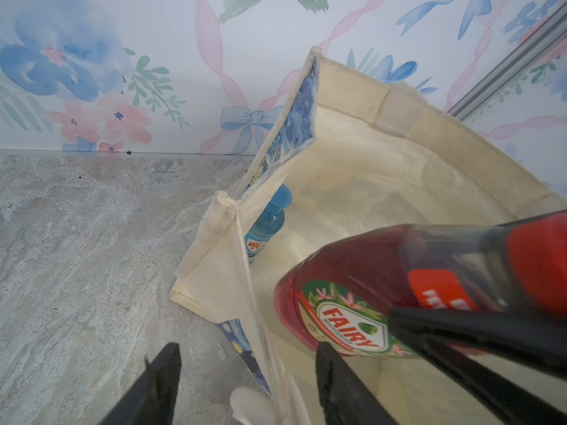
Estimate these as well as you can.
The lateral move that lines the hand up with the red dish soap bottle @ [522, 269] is 9.3 cm to the right.
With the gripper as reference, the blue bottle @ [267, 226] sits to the right.
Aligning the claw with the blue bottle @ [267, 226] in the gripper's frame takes 2.1 cm to the right and 4.8 cm down.
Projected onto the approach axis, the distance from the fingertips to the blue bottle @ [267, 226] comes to 18.2 cm.
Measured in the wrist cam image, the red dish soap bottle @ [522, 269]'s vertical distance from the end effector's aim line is 3.7 cm up.
